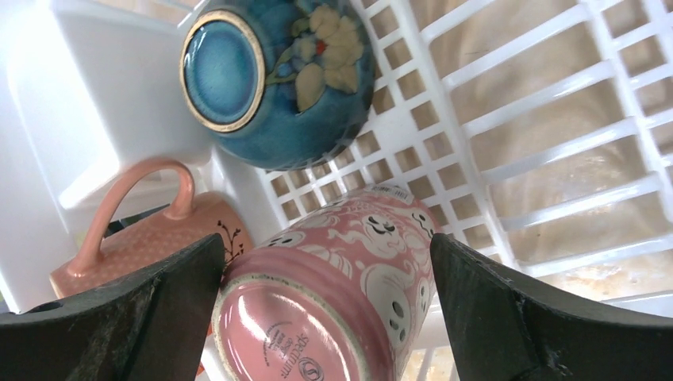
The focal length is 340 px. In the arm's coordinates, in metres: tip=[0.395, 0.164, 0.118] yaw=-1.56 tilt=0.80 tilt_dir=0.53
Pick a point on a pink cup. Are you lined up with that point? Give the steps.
Pink cup: at (323, 302)
Spot straight below the gripper: (327, 240)
Error right in the picture ≈ 0.013 m
Error up in the picture ≈ -0.012 m
Picture right, in the arm's axes = (cos(yaw), sin(yaw)) = (cos(-1.56), sin(-1.56)) = (0.011, -1.000)
Picture up, in the arm's axes = (-sin(yaw), cos(yaw)) = (1.000, 0.011)
Move = error right × picture right + error up × picture up = 0.013 × (0.011, -1.000) + (-0.012) × (1.000, 0.011) = (-0.012, -0.013) m
Target = tip + move = (0.395, 0.164) + (-0.012, -0.013) = (0.383, 0.151) m
Length of the move = √((-0.012)² + (-0.013)²) = 0.018 m
Lined up (within 0.02 m)? 0.018 < 0.02, so yes
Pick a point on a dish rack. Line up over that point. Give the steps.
Dish rack: at (517, 128)
Spot straight below the gripper: (327, 240)
Error right in the picture ≈ 0.071 m
Error up in the picture ≈ 0.047 m
Picture right, in the arm's axes = (cos(yaw), sin(yaw)) = (cos(-1.56), sin(-1.56)) = (0.011, -1.000)
Picture up, in the arm's axes = (-sin(yaw), cos(yaw)) = (1.000, 0.011)
Move = error right × picture right + error up × picture up = 0.071 × (0.011, -1.000) + 0.047 × (1.000, 0.011) = (0.048, -0.070) m
Target = tip + move = (0.395, 0.164) + (0.048, -0.070) = (0.443, 0.094) m
Length of the move = √(0.048² + (-0.070)²) = 0.085 m
Lined up already (within 0.02 m)? 0.085 ≥ 0.02, so no
